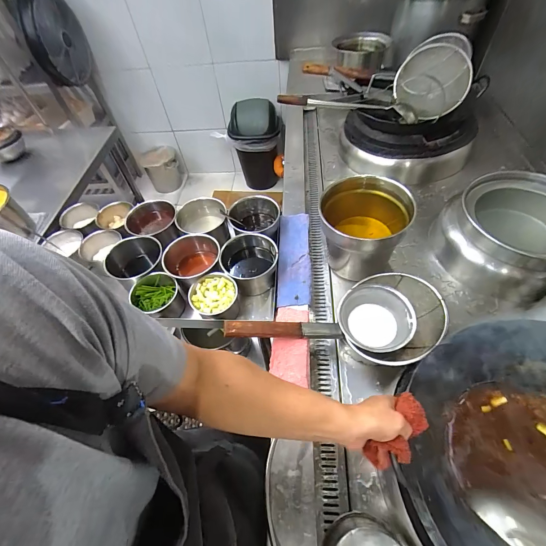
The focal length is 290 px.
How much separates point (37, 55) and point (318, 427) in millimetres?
1957

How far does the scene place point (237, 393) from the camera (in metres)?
0.37

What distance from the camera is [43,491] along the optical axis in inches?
6.10

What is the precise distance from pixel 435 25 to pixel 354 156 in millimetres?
936

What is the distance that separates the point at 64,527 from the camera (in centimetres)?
16.0

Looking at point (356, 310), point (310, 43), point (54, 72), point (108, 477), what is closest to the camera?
point (108, 477)

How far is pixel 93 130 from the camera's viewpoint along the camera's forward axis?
1241mm

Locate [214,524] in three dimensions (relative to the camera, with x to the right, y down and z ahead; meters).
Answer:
(-0.070, 0.299, 0.342)

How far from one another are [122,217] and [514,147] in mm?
1543

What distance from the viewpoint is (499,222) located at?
33.02 inches

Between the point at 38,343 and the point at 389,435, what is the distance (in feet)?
1.37

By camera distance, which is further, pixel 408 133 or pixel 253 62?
pixel 253 62

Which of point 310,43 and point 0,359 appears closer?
point 0,359

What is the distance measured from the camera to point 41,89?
1.50 m

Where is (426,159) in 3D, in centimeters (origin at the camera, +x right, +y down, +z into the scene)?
(57.9, -42.8, 108.7)

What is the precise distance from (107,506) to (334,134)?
1559 millimetres

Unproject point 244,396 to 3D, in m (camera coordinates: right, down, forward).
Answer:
(-0.037, 0.162, 0.376)

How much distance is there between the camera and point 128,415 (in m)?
0.20

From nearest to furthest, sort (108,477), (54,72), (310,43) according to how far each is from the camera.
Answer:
1. (108,477)
2. (54,72)
3. (310,43)

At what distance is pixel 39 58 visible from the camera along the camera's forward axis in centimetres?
135.9

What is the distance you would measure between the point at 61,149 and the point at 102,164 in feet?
2.04

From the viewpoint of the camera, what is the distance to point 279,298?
77.7 centimetres

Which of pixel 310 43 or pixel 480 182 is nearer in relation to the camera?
pixel 480 182
